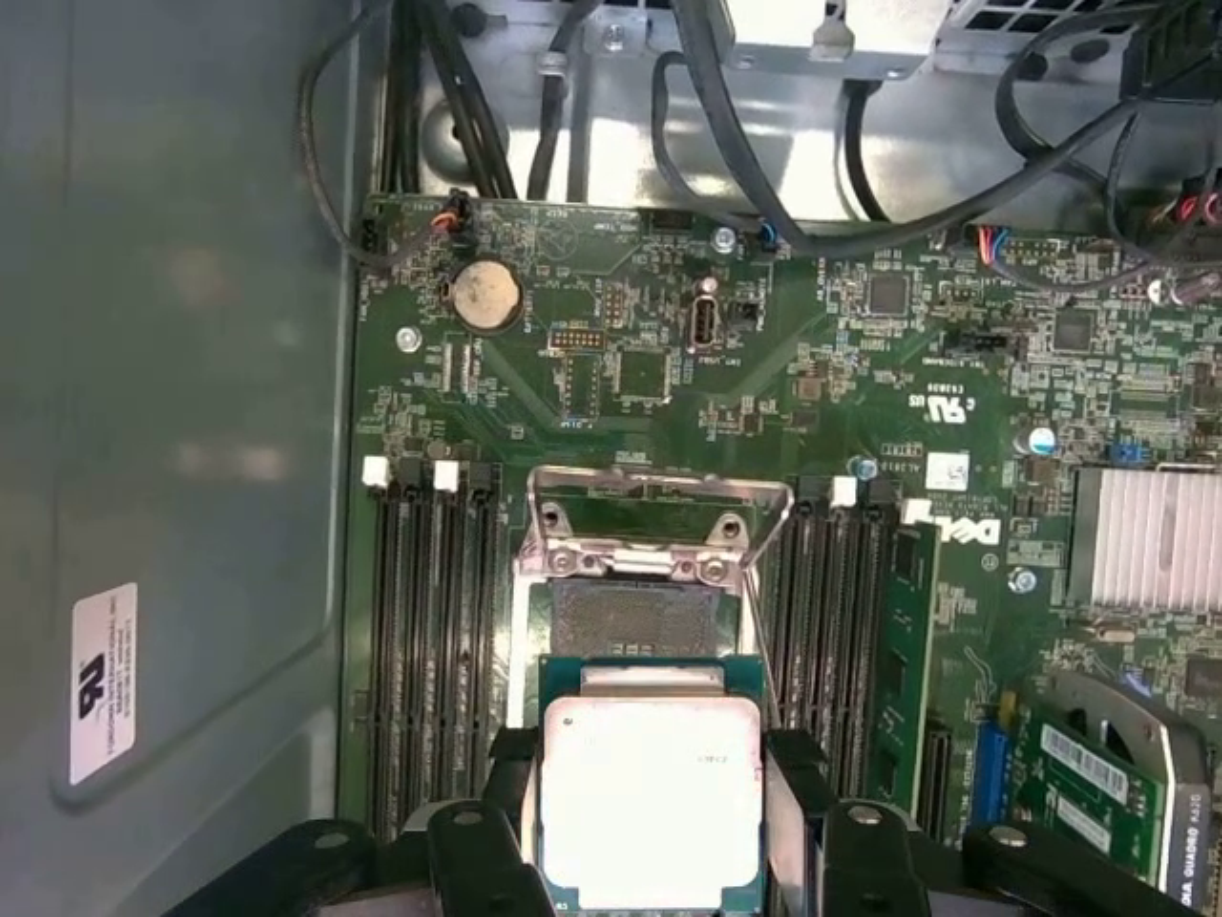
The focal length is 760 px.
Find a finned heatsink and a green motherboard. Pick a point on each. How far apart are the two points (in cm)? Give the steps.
Finned heatsink: pixel (1148, 526), depth ≈ 22.8 cm
Green motherboard: pixel (646, 344), depth ≈ 23.4 cm
Offset across the image ≈ 16.3 cm
Depth offset = 23.4 − 22.8 = 0.6 cm
Distance = √(offset across the image² + depth offset²) = √(16.3² + 0.6²) = 16.3 cm
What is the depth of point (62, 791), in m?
0.118
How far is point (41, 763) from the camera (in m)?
0.113
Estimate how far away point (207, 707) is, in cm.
16.2
